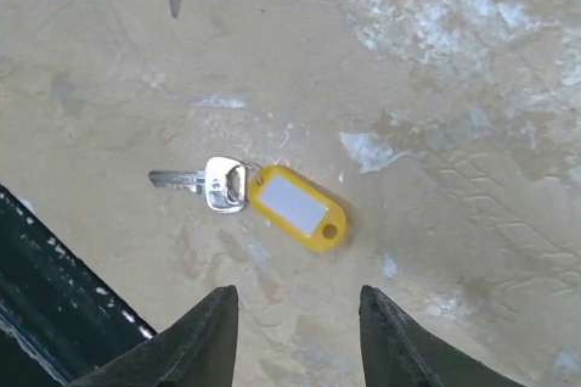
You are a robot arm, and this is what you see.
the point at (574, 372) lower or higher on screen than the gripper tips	lower
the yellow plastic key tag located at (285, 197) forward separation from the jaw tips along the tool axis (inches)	3.3
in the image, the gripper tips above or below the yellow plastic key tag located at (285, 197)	below
